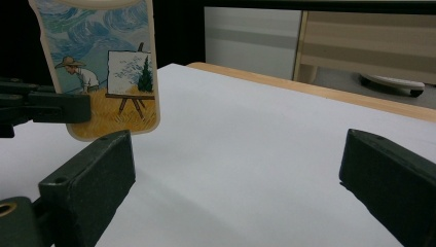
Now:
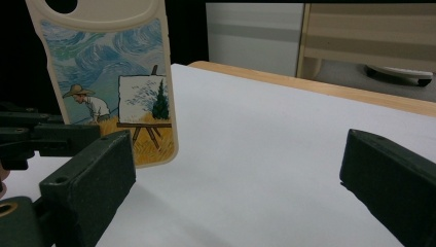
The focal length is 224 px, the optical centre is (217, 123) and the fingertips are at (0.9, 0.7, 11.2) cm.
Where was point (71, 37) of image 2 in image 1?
[64, 12]
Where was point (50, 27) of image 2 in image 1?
[44, 1]
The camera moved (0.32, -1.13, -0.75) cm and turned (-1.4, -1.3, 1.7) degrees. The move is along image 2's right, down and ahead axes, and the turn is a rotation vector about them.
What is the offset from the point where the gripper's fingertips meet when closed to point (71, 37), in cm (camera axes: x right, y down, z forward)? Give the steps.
Same point in image 1: (64, 12)
Lens distortion: small
With the camera's turn undone = (64, 12) rotated by (1.4, 1.3, -1.7) degrees = (66, 11)
Parallax in y = 11 - 37 = -26 px
Pixels from centre = 11 - 123 = -112 px
Depth = (focal length * move down - pixels from centre * move ahead) / parallax = (224 * (-1.13) - (-112) * (-0.75)) / (-26) = (-253.12 - 84) / (-26) = -337.12 / (-26) = 13.0 cm
Right of the camera = (x - centre x) * depth / focal length = (71 - 217) * 13.0 / 224 = -8.5 cm
Down from the camera = (y - centre y) * depth / focal length = (37 - 123) * 13.0 / 224 = -5.0 cm
Offset = (right, down, depth) - fingertips = (-8.5, -5.0, 13.0) - (0.9, 0.7, 11.2) = (-9.4, -5.7, 1.8) cm
Between the fingers? no
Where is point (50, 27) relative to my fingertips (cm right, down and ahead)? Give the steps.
Same point in image 1: (44, 1)
Lens distortion: small
With the camera's turn undone = (44, 1) rotated by (1.4, 1.3, -1.7) degrees = (46, 1)
Parallax in y = 1 - 27 = -26 px
Pixels from centre = 1 - 123 = -122 px
Depth = (focal length * move down - pixels from centre * move ahead) / parallax = (224 * (-1.13) - (-122) * (-0.75)) / (-26) = (-253.12 - 91.5) / (-26) = -344.62 / (-26) = 13.3 cm
Right of the camera = (x - centre x) * depth / focal length = (50 - 217) * 13.3 / 224 = -9.9 cm
Down from the camera = (y - centre y) * depth / focal length = (27 - 123) * 13.3 / 224 = -5.7 cm
Offset = (right, down, depth) - fingertips = (-9.9, -5.7, 13.3) - (0.9, 0.7, 11.2) = (-10.8, -6.4, 2.1) cm
Between the fingers? no
